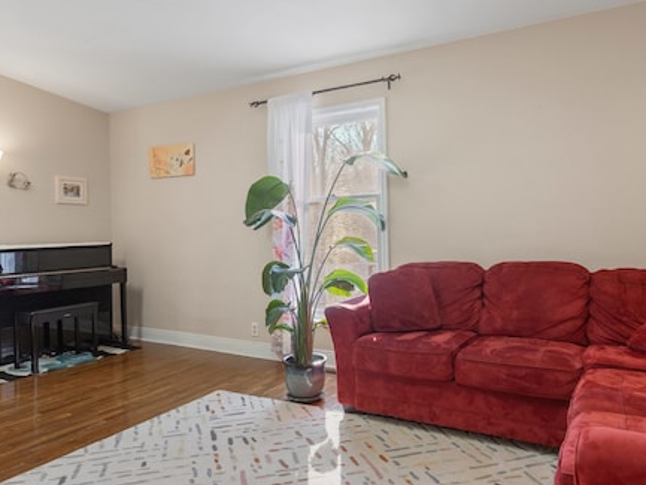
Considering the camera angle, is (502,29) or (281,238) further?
(281,238)

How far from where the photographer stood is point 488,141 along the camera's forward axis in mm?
3389

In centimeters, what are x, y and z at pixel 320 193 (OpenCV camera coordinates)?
(-2, -44, 410)

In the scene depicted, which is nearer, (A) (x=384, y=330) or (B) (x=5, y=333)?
(A) (x=384, y=330)

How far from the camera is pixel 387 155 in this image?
148 inches

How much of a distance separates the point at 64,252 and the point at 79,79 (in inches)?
66.4

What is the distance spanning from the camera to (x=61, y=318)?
427 cm

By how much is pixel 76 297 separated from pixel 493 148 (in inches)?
165

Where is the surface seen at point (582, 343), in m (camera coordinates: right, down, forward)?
(1.53, 0.60, 2.75)

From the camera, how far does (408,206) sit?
3.69m

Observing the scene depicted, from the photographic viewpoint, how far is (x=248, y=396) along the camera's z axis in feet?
11.0

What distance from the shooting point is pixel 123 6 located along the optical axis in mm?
3227

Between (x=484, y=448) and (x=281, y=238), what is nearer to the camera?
(x=484, y=448)

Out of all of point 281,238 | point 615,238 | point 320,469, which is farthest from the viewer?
point 281,238

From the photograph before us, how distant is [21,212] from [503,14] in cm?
460

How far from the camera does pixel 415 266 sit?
333 cm

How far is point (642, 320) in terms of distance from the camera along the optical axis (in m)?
2.62

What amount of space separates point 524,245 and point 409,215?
87 cm

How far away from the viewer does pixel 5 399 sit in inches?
132

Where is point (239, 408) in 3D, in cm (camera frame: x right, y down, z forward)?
(-56, 110, 313)

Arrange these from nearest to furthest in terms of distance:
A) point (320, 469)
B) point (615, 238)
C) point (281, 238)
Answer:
point (320, 469), point (615, 238), point (281, 238)

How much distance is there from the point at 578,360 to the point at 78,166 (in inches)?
196

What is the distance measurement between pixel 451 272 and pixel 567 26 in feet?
6.03
